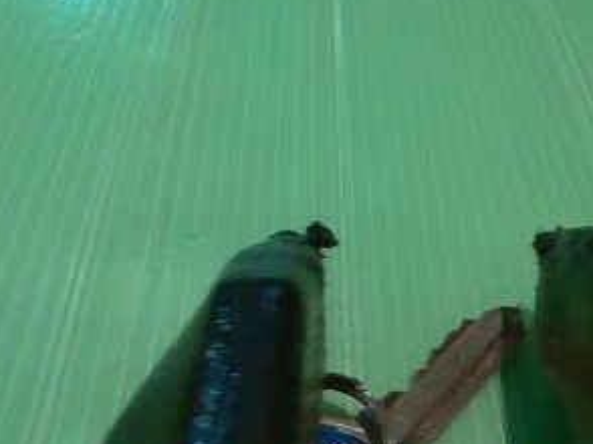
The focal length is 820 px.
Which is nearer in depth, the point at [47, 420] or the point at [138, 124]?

the point at [47, 420]

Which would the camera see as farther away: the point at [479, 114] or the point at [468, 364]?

the point at [479, 114]

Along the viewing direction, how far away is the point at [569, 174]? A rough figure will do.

5 inches

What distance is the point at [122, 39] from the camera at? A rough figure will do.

6 inches

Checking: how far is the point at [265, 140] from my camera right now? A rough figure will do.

5 inches

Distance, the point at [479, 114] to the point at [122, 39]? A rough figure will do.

3 inches

